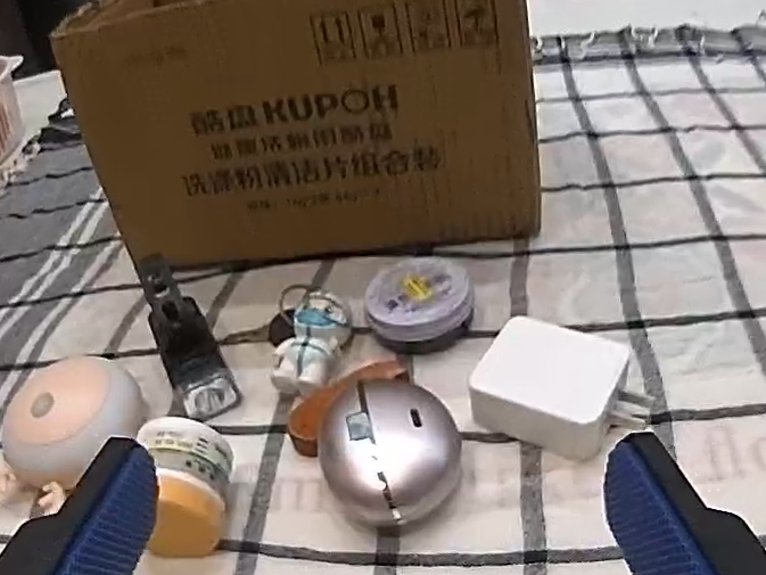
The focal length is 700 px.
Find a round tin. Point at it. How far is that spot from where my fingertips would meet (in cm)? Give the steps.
Where the fingertips would meet: pixel (383, 452), depth ≈ 12.9 cm
Round tin: pixel (420, 306), depth ≈ 30.8 cm
Ahead = object depth - fingertip depth = 30.8 - 12.9 = 17.9 cm
Right of the fingertips ≈ 1.8 cm
Down from the fingertips ≈ -1.6 cm
Straight-line distance = √(ahead² + right² + down²) = √(17.9² + 1.8² + (-1.6)²) = 18.1 cm
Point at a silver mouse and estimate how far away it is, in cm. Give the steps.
Location: (392, 460)
Opposite edges: (317, 459), (462, 449)
Apparent size = √((462 - 317)² + (459 - 449)²) = 145 px
Real size ≈ 5.1 cm
Distance = focal length · real size / apparent size = 700 · 5.1 / 145 = 24.6 cm
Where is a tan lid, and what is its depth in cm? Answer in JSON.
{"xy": [187, 483], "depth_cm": 23.0}
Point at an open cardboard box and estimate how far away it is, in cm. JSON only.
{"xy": [306, 113], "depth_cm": 32.4}
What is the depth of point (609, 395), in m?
0.245
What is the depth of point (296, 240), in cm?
37.1
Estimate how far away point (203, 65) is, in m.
0.314
